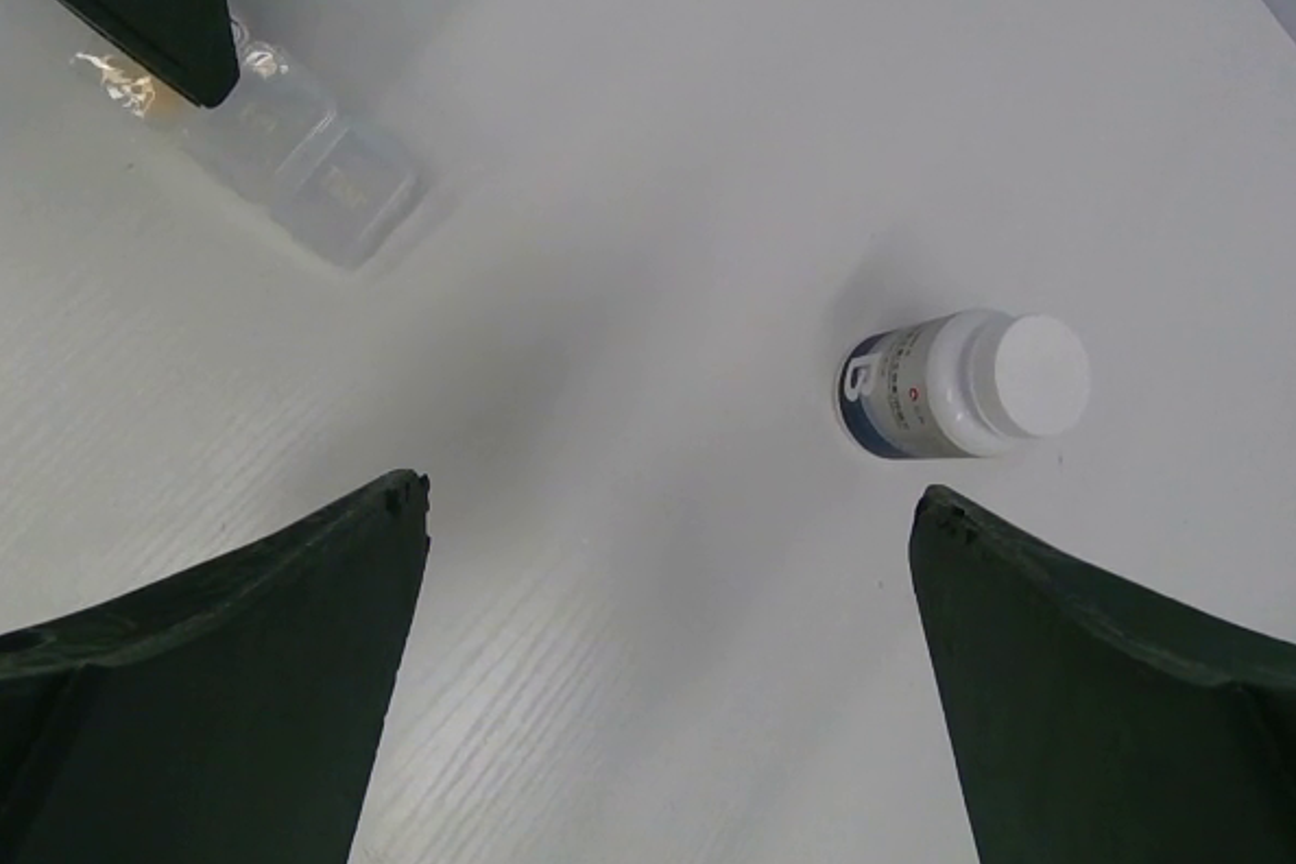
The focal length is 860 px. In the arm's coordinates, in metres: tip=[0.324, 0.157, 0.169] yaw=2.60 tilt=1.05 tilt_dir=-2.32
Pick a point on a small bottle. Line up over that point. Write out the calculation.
Small bottle: at (969, 385)
Going straight down, the gripper lands at: (521, 505)
Error right in the image ≈ 0.126 m
Error up in the image ≈ 0.039 m
Image right, in the arm's axes = (cos(yaw), sin(yaw)) = (cos(2.60), sin(2.60)) = (-0.857, 0.516)
Image up, in the arm's axes = (-sin(yaw), cos(yaw)) = (-0.516, -0.857)
Move = error right × image right + error up × image up = 0.126 × (-0.857, 0.516) + 0.039 × (-0.516, -0.857) = (-0.128, 0.032) m
New position = tip + move = (0.324, 0.157) + (-0.128, 0.032) = (0.196, 0.189) m
Length of the move = √((-0.128)² + 0.032²) = 0.132 m
Already lined up (within 0.02 m)? 0.132 ≥ 0.02, so no
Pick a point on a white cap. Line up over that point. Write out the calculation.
White cap: at (1028, 358)
Going straight down, the gripper lands at: (521, 505)
Error right in the image ≈ 0.138 m
Error up in the image ≈ 0.046 m
Image right, in the arm's axes = (cos(yaw), sin(yaw)) = (cos(2.60), sin(2.60)) = (-0.857, 0.516)
Image up, in the arm's axes = (-sin(yaw), cos(yaw)) = (-0.516, -0.857)
Move = error right × image right + error up × image up = 0.138 × (-0.857, 0.516) + 0.046 × (-0.516, -0.857) = (-0.142, 0.032) m
New position = tip + move = (0.324, 0.157) + (-0.142, 0.032) = (0.182, 0.189) m
Length of the move = √((-0.142)² + 0.032²) = 0.146 m
Already lined up (within 0.02 m)? 0.146 ≥ 0.02, so no
